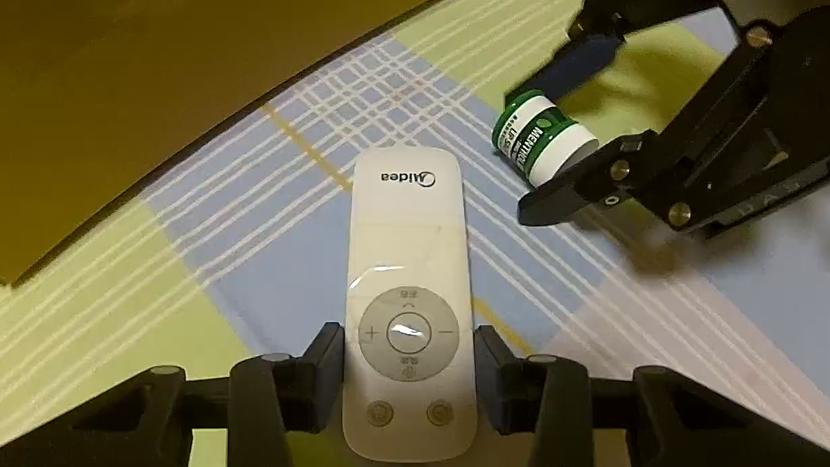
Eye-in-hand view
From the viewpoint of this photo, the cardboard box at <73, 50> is 130 millimetres away.
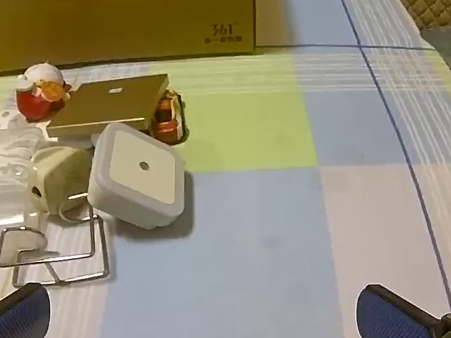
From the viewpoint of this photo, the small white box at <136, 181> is 298 millimetres away.
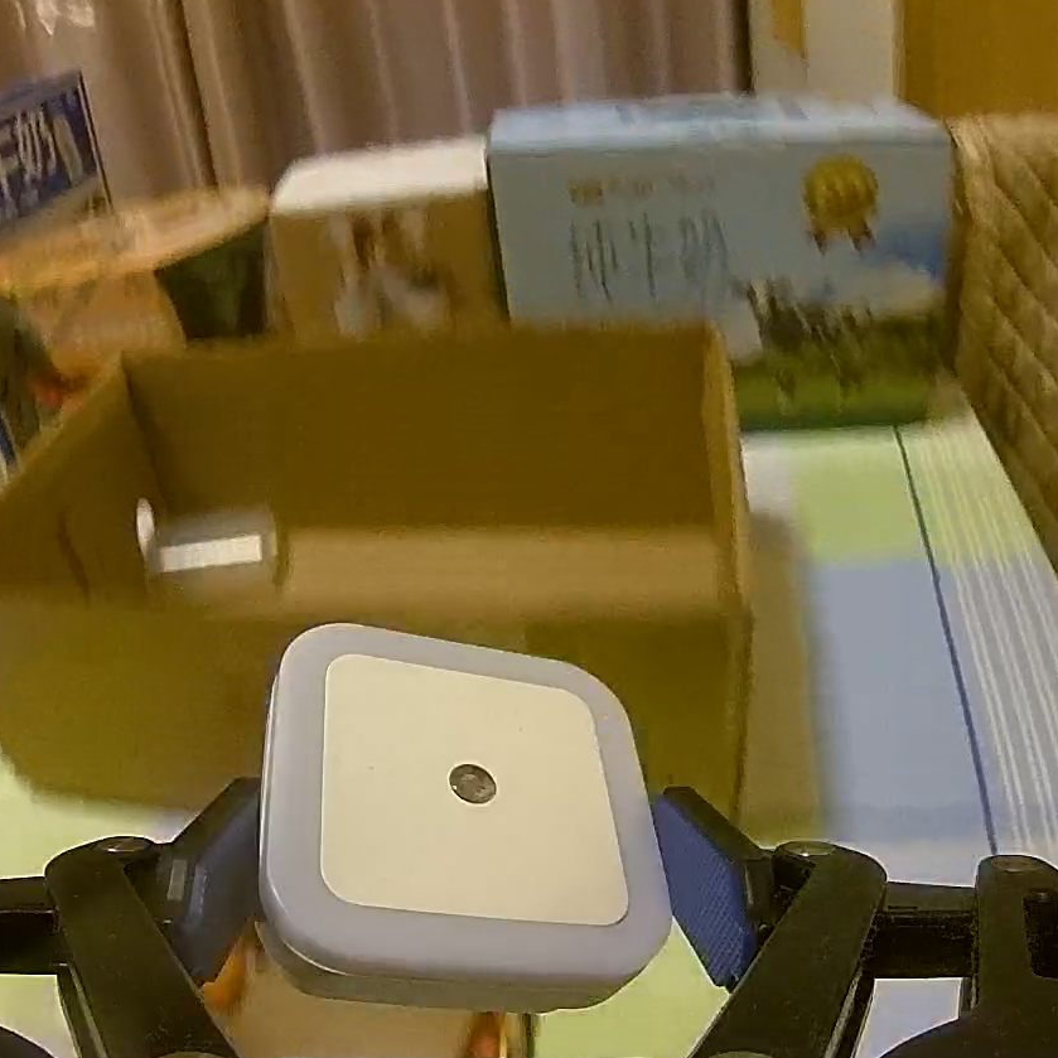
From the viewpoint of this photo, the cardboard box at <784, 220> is 484 millimetres away.
